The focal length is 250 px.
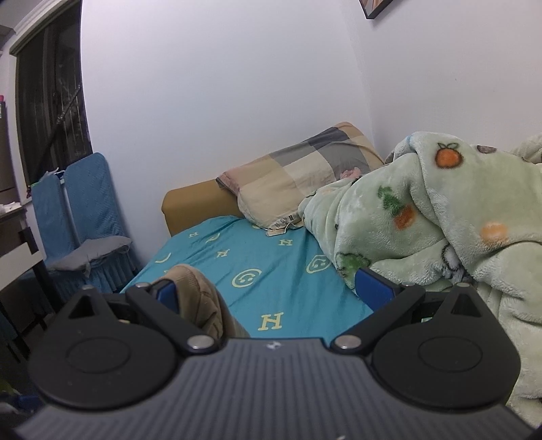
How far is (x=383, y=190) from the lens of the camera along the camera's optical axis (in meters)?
0.396

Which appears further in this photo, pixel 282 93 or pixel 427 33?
pixel 282 93

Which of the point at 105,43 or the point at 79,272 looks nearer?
the point at 79,272

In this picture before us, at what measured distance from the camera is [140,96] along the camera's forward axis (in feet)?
3.582

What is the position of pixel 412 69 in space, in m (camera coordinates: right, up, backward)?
(0.490, 0.504, -0.703)

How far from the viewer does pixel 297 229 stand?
870 mm

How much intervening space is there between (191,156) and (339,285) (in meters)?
0.971

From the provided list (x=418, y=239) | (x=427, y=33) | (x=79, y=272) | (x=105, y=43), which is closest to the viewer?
(x=418, y=239)

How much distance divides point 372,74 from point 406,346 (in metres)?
1.239

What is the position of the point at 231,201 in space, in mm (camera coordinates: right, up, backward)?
(-192, 37, -1083)

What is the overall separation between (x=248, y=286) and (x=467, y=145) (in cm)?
52.2

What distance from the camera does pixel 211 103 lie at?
1.123m

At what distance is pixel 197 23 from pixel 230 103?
20.28 inches

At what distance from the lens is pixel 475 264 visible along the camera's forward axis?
0.250 metres

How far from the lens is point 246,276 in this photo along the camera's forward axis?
597mm

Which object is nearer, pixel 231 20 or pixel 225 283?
pixel 225 283

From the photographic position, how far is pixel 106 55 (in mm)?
1001

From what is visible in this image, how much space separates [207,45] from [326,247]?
3.752ft

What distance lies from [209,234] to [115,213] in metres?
0.700

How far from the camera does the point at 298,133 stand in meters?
1.170

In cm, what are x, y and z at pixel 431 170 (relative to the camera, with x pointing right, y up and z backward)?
(23.6, 6.1, -32.7)

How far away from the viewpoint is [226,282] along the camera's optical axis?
58.3cm

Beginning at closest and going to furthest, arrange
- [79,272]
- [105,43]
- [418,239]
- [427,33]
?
1. [418,239]
2. [427,33]
3. [79,272]
4. [105,43]
